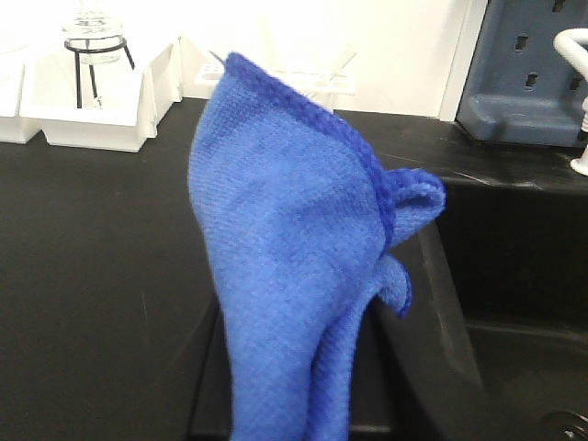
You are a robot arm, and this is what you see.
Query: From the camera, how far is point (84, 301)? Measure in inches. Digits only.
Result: 16.3
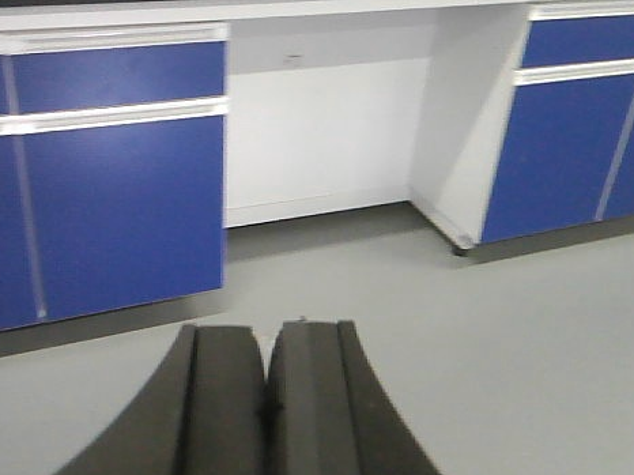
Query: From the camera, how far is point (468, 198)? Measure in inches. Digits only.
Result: 70.1
